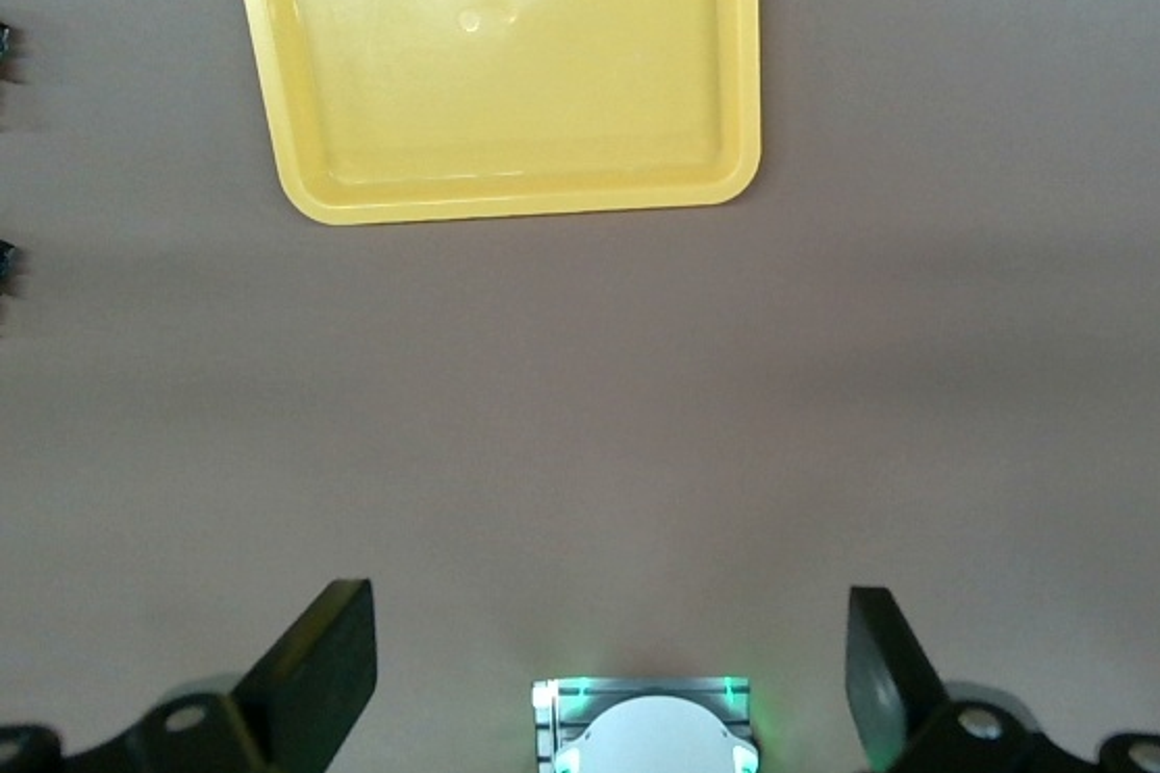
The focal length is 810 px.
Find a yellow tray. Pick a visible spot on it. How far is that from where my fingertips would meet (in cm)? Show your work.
Where the fingertips would meet: pixel (618, 601), depth ≈ 16.4 cm
Yellow tray: pixel (500, 3), depth ≈ 54.9 cm
Ahead = object depth − fingertip depth = 54.9 − 16.4 = 38.5 cm
Right of the fingertips ≈ -10.6 cm
Down from the fingertips ≈ -26.8 cm
Distance = √(ahead² + right² + down²) = √(38.5² + (-10.6)² + (-26.8)²) = 48.1 cm
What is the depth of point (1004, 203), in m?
0.596
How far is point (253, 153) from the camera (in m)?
0.576
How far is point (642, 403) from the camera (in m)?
0.638
